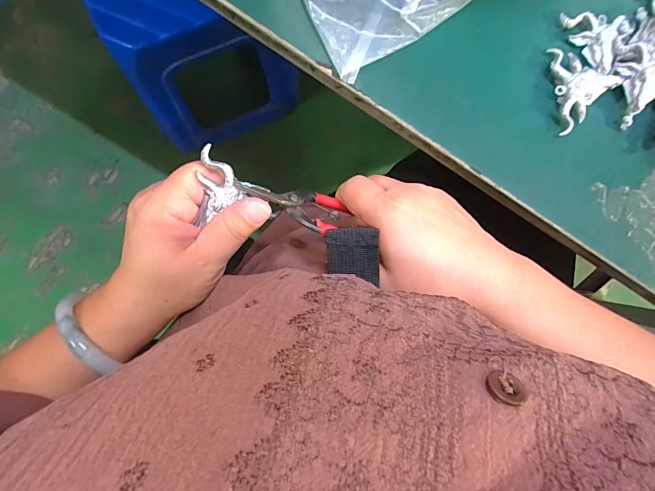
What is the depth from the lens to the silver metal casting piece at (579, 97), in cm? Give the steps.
Edges: (560, 49), (560, 136)
Real span parallel to the image plane ≈ 6.3 cm
Span in the image = 136 − 49 = 87 px
Focal length ≈ 360 px
Distance = focal length × real span / span in the image = 360 × 6.3 / 87 = 26.1 cm
